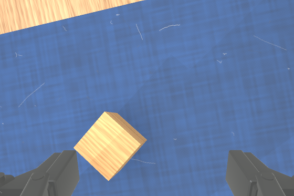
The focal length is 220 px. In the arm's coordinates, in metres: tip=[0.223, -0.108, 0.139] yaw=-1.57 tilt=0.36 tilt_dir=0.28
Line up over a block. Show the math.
Block: at (109, 144)
Where the gripper would land: (163, 142)
Offset right in the image ≈ -0.041 m
Offset up in the image ≈ 0.003 m
Image right, in the arm's axes = (cos(yaw), sin(yaw)) = (cos(-1.57), sin(-1.57)) = (0.001, -1.000)
Image up, in the arm's axes = (-sin(yaw), cos(yaw)) = (1.000, 0.001)
Move = offset right · image right + offset up · image up = -0.041 · (0.001, -1.000) + 0.003 · (1.000, 0.001) = (0.003, 0.041) m
Goal = tip + move = (0.223, -0.108) + (0.003, 0.041) = (0.226, -0.067) m
Length of the move = √(0.003² + 0.041²) = 0.041 m
Lined up to begin with (within 0.02 m)? 0.041 ≥ 0.02, so no
